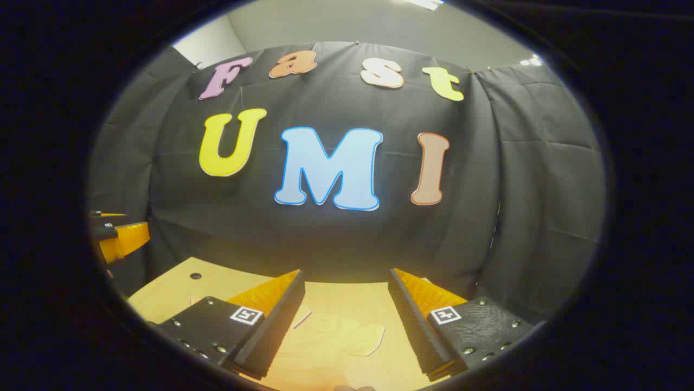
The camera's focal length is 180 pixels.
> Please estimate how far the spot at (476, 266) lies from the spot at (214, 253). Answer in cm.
Around 114.6 centimeters.
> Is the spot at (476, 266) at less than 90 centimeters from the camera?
Yes.
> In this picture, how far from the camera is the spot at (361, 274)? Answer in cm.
Around 64.8 centimeters.
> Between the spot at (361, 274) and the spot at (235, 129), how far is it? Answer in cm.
Around 87.2 centimeters.
